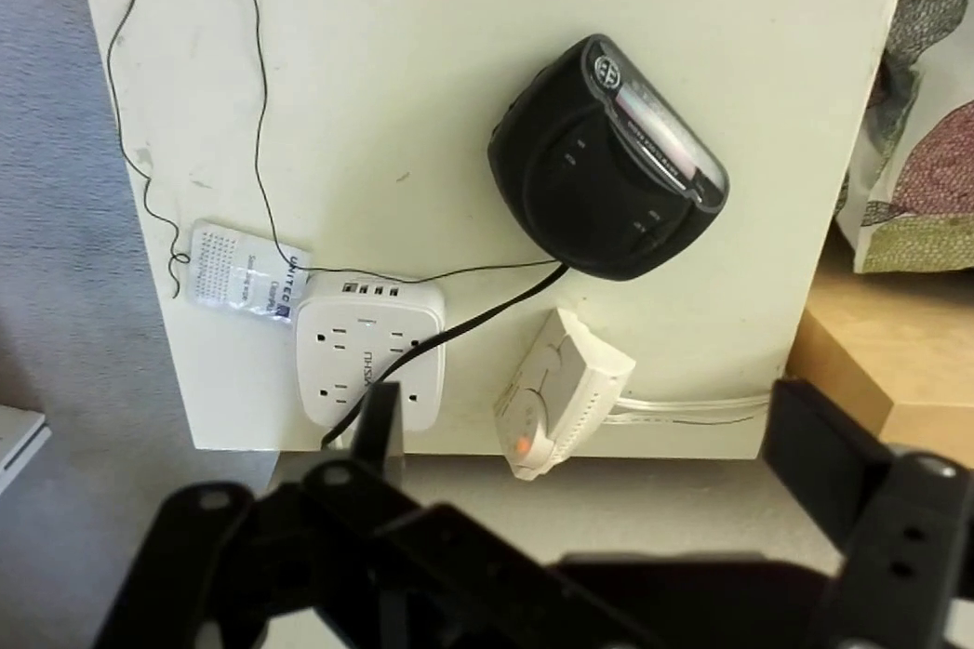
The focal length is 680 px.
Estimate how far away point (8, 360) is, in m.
1.361
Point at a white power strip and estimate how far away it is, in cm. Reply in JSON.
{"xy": [368, 353], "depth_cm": 45.6}
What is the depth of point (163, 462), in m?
1.493
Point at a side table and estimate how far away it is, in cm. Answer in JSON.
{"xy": [382, 101], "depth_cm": 41.3}
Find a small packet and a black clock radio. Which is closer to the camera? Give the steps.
Small packet: pixel (246, 271), depth ≈ 46.8 cm
Black clock radio: pixel (597, 193), depth ≈ 38.8 cm
Depths: 38.8 < 46.8
Closer to the camera: black clock radio
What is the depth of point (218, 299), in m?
0.480
